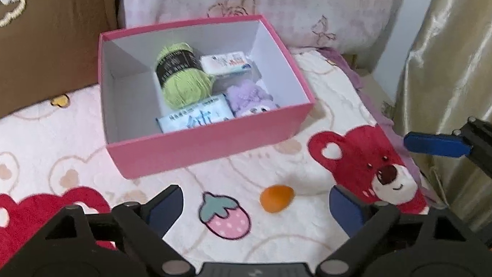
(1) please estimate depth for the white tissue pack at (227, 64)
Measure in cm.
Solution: around 45.5 centimeters
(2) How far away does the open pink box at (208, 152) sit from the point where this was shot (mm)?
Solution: around 390 millimeters
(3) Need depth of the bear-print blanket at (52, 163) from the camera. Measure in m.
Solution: around 0.344 meters
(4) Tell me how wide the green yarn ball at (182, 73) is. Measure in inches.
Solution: around 2.9 inches
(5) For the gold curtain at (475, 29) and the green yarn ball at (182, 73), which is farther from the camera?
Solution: the gold curtain
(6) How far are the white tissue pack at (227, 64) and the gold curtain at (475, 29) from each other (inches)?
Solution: around 26.0 inches
